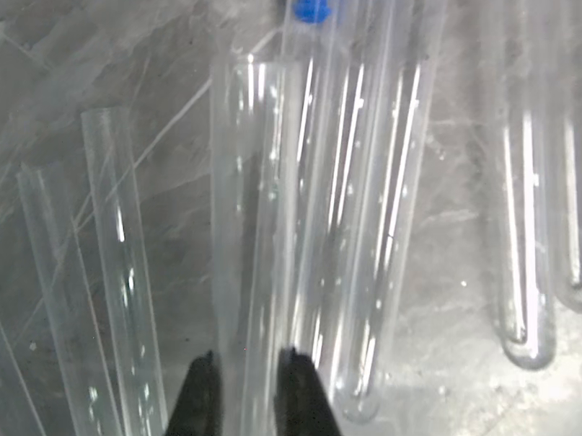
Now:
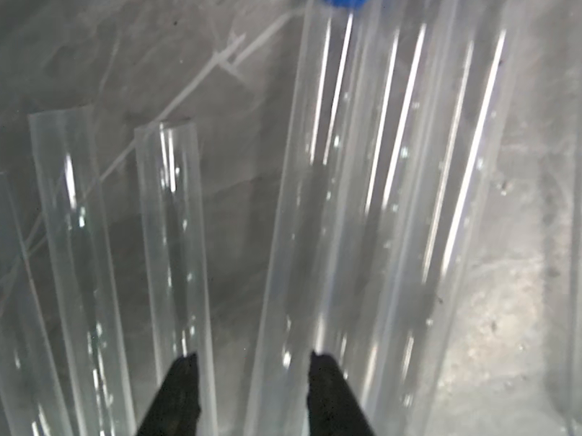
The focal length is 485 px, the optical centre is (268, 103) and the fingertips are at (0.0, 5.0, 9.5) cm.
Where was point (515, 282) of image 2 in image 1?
[455, 229]
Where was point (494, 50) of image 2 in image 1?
[423, 49]
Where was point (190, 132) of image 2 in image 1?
[202, 125]
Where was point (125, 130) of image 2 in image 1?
[154, 126]
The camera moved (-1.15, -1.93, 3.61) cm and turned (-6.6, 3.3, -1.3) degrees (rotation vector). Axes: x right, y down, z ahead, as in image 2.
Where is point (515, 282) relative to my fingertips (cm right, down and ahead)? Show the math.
Match in image 1: (455, 229)
Lens distortion: small
Corrected for the turn = (455, 229) rotated by (6.6, -3.3, 1.3) degrees = (418, 173)
Disparity in y = 173 − 282 = -109 px
Pixels from centre = 173 − 103 = 70 px
Depth = (focal length × move down − pixels from centre × move ahead) ÷ disparity = (485 × (-1.93) − 70 × 3.61) ÷ (-109) = (-936.05 − 252.7) ÷ (-109) = -1188.75 ÷ (-109) = 10.9 cm
Right of the camera ≈ 5.6 cm
Down from the camera ≈ 3.8 cm
Offset = (right, down, depth) − fingertips = (5.6, 3.8, 10.9) − (0.0, 5.0, 9.5) = (5.6, -1.2, 1.4) cm
Between the fingers? no
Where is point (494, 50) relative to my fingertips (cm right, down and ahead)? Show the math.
Match in image 1: (423, 49)
Lens distortion: small
Corrected for the turn = (423, 49) rotated by (6.6, -3.3, 1.3) degrees = (397, -4)
Disparity in x = 397 − 494 = -97 px
Pixels from centre = 397 − 268 = 129 px
Depth = (focal length × move right − pixels from centre × move ahead) ÷ disparity = (485 × (-1.15) − 129 × 3.61) ÷ (-97) = (-557.75 − 465.69) ÷ (-97) = -1023.44 ÷ (-97) = 10.6 cm
Right of the camera = (x − centre x) × depth ÷ focal length = (494 − 268) × 10.6 ÷ 485 = 4.9 cm
Down from the camera = (y − centre y) × depth ÷ focal length = (50 − 103) × 10.6 ÷ 485 = -1.2 cm
Offset = (right, down, depth) − fingertips = (4.9, -1.2, 10.6) − (0.0, 5.0, 9.5) = (4.9, -6.2, 1.1) cm
Between the fingers? no
